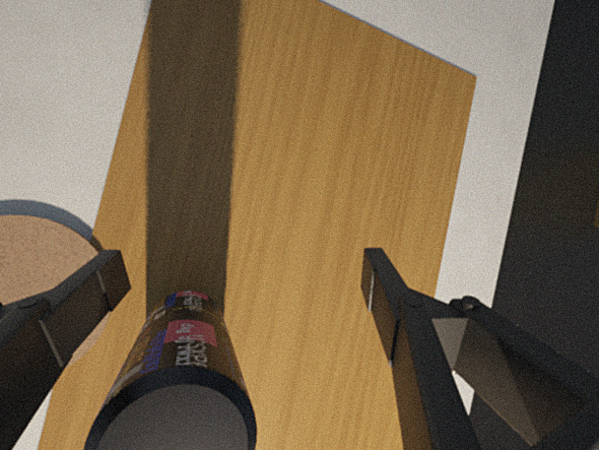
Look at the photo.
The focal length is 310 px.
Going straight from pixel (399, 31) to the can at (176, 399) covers 319 mm.
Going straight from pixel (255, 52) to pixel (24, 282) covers 221 mm.
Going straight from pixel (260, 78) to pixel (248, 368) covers 221 mm.
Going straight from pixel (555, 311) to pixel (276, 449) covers 1855 mm.
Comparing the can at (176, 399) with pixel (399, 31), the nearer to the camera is the can at (176, 399).
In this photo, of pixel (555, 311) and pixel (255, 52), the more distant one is pixel (555, 311).
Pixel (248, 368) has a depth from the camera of 235 mm.
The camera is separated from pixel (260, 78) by 240 mm.
